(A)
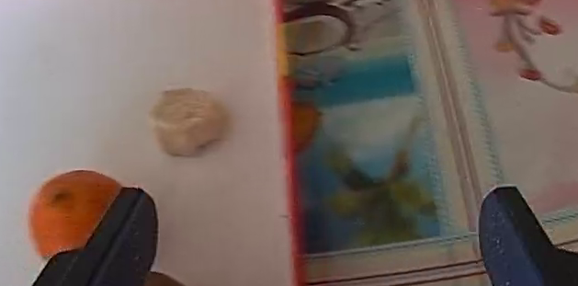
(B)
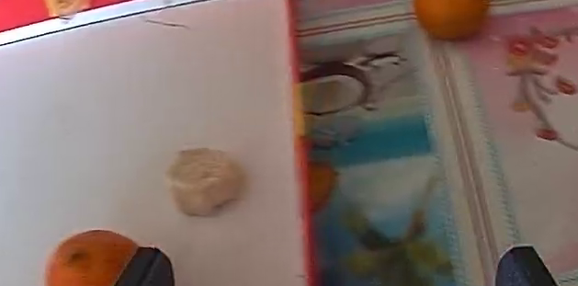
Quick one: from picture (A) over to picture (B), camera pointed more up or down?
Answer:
up
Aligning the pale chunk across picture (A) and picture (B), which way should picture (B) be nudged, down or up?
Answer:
up
